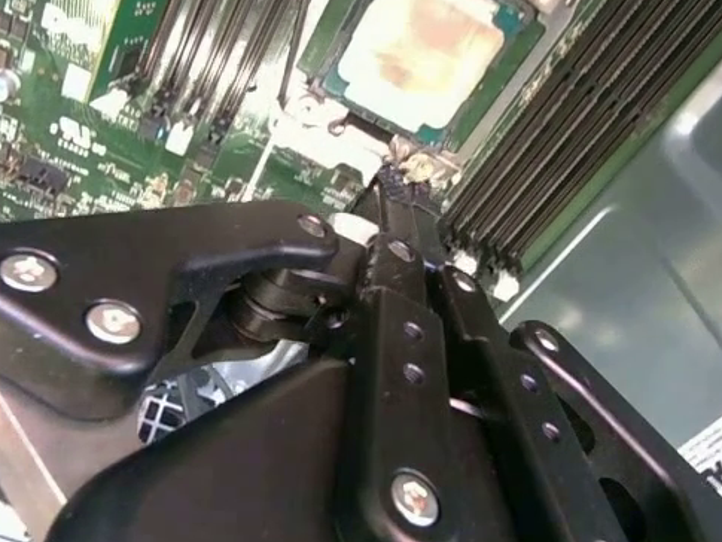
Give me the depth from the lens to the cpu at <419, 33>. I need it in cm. Around 18.3 centimetres.
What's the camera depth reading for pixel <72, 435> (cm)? 6.6 centimetres or so.
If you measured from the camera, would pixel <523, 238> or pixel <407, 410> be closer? It's pixel <407, 410>.
